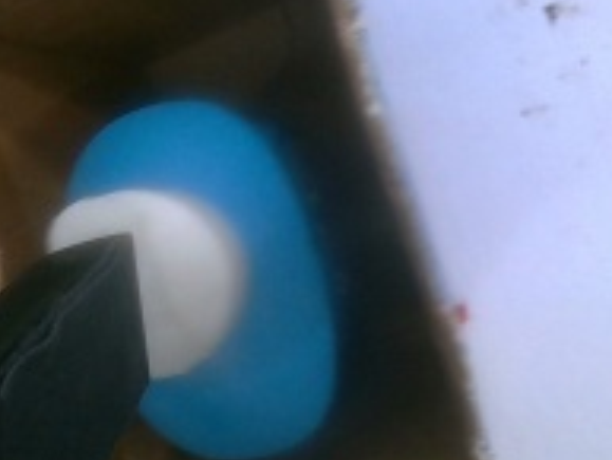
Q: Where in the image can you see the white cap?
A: (166,280)
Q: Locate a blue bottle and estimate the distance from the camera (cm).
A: (239,296), 12 centimetres
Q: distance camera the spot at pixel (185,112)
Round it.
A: About 14 centimetres from the camera.
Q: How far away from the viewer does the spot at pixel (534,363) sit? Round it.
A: Close to 30 centimetres.
